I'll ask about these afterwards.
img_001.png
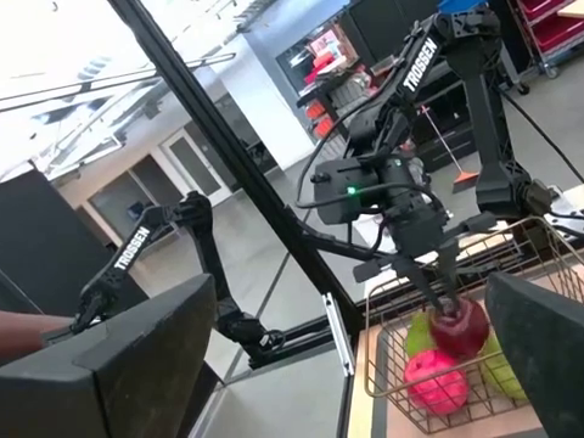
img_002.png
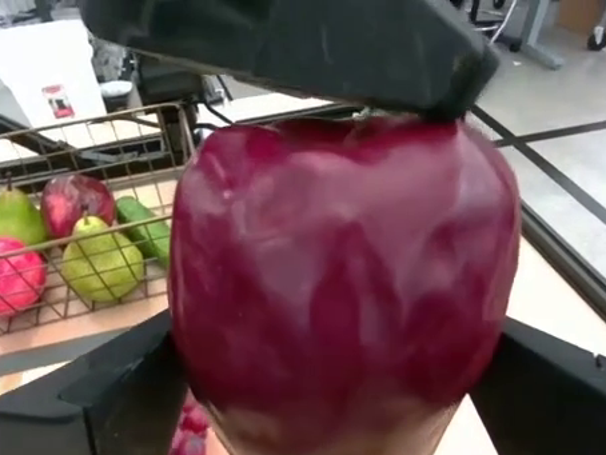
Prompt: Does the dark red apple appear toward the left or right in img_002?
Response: left

